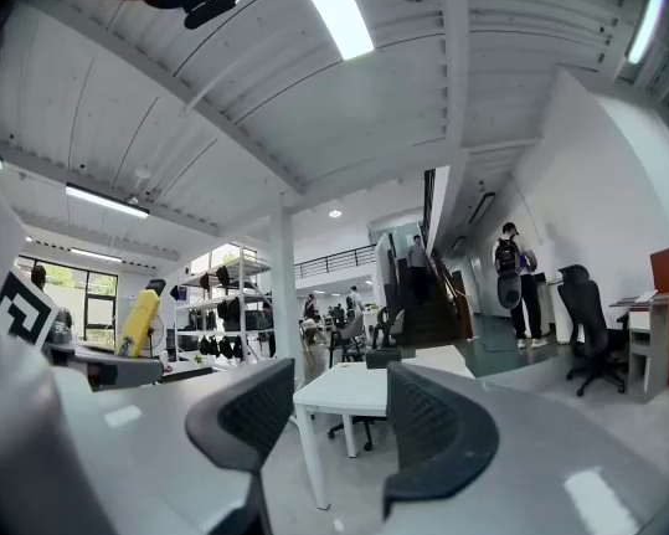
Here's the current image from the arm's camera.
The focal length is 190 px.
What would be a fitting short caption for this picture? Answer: Wide-angle view of a busy workspace
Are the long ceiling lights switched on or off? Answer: The long ceiling lights are switched on.
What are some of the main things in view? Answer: tables, office chairs, shelves, a staircase, people
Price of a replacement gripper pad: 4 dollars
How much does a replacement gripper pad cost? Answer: A replacement gripper pad costs 4 dollars.
Give the 3D distance separating the point at [341, 175] and the distant table @ [349, 392]. Tell me briefly. Answer: The distance is about 7.4 ft.
